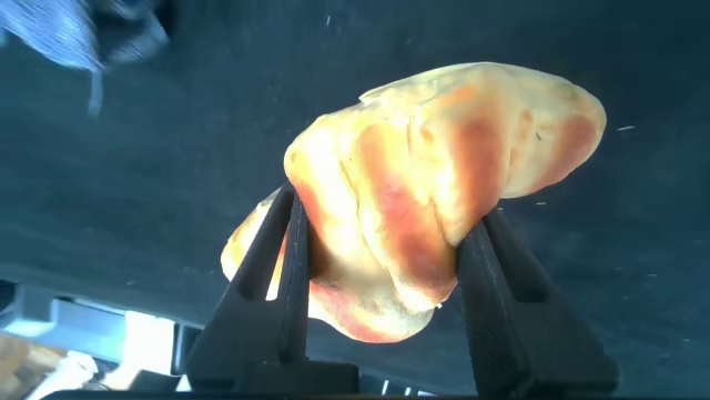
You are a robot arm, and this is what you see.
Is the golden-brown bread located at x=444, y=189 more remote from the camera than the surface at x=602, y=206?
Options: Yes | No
No
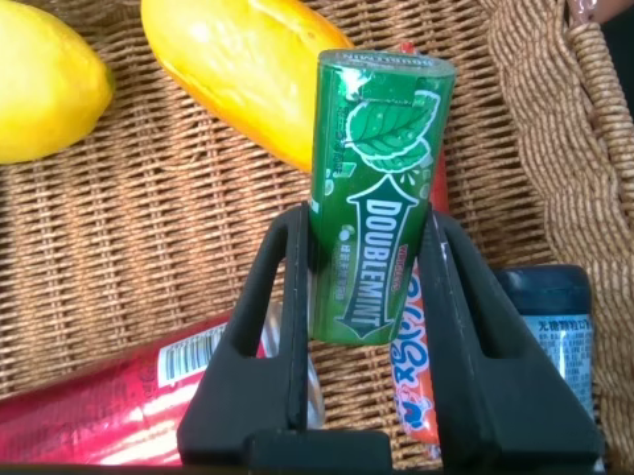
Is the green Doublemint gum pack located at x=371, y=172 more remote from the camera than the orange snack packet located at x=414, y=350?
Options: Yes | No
No
